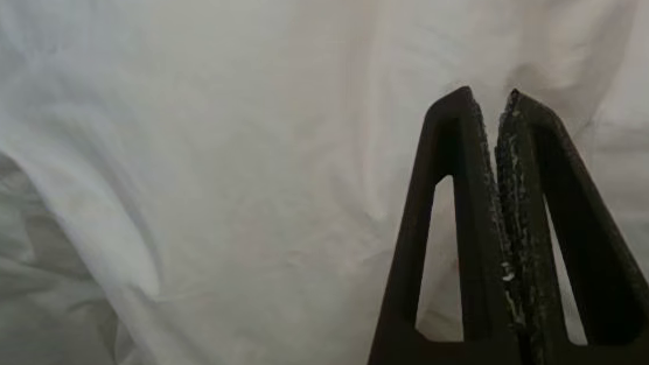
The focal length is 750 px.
1. I want to know how far the surface at (67, 290) is from the surface at (47, 316). Tell me briefly.
Approximately 4.1 cm.
2. In three-dimensional space, how far apart are the surface at (583, 82) and the surface at (346, 43)? Tell me briefly.
Approximately 11.8 cm.
3. Does the surface at (583, 82) appear closer to the camera than the surface at (47, 316) in this picture?
yes
4. Distance from camera: which is greater, the surface at (67, 290) or the surface at (553, 0)? Tell me briefly.
That's the surface at (67, 290).
